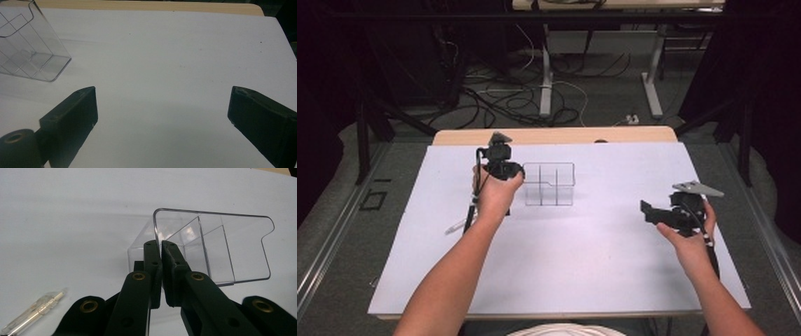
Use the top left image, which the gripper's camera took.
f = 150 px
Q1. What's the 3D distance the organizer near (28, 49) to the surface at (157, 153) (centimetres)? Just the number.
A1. 23.2

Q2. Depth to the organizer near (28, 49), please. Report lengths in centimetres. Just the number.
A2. 22.1

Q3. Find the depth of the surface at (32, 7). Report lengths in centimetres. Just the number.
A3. 19.3

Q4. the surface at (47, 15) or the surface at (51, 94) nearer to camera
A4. surface at (51, 94)

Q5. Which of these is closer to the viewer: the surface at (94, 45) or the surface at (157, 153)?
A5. surface at (157, 153)

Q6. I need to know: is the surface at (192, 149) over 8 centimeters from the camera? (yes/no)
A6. Yes

